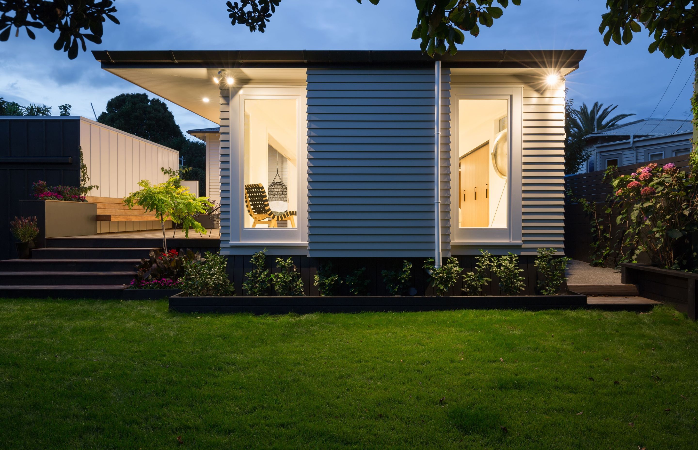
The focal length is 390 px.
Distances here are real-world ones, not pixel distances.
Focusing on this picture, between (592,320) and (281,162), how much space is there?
27.0 feet

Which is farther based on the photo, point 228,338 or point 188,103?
point 188,103

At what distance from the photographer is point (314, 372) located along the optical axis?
2779 mm

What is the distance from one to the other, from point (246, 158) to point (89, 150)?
4.50 m

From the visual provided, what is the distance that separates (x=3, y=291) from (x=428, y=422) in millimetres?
5662

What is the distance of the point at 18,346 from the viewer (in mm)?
3242

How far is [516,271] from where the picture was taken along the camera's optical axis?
4629 millimetres

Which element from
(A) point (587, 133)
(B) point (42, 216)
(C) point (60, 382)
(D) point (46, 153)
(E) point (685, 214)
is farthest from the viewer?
(A) point (587, 133)

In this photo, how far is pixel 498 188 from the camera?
6.71m

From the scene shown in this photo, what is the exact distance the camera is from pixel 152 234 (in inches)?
312

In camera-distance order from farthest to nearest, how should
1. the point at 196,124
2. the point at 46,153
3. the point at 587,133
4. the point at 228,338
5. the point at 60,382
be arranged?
1. the point at 196,124
2. the point at 587,133
3. the point at 46,153
4. the point at 228,338
5. the point at 60,382

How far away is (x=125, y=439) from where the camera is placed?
1972mm

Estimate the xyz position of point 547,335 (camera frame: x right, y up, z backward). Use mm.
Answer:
(1811, -1007, -3574)

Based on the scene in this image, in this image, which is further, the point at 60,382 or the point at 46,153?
the point at 46,153

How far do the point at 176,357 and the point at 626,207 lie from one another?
19.1 ft

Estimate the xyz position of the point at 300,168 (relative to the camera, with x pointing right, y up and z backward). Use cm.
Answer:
(-62, 72, -502)

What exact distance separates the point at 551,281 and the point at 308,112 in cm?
355

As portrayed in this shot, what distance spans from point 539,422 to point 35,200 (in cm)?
752

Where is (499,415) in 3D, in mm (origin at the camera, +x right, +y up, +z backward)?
(850, -1077, -2209)

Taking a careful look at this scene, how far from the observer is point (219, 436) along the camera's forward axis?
6.60 feet

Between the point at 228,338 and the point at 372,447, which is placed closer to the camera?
the point at 372,447

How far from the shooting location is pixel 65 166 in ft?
24.3

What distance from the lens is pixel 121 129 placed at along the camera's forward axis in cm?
3156
